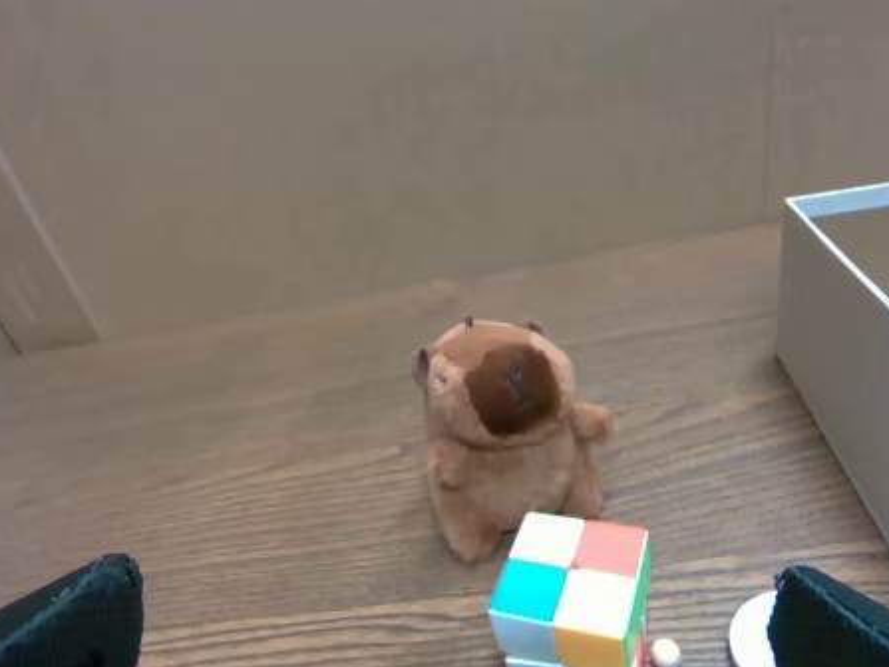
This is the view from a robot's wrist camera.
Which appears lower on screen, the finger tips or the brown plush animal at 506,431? In the picture, the finger tips appear lower than the brown plush animal at 506,431.
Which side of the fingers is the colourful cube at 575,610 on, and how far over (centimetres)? 4.0 cm right, roughly.
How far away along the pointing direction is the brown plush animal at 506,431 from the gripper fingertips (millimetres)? 164 mm in the pointing direction.
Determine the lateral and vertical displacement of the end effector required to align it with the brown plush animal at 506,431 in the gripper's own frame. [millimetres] Shift 19 mm right and 76 mm down.
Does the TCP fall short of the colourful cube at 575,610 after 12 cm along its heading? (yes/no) no
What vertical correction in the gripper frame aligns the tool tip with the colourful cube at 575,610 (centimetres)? Shift 10.3 cm down.
